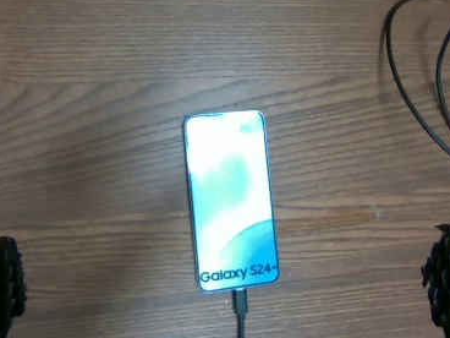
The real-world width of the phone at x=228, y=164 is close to 0.07 m.
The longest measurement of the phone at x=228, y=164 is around 0.16 m.
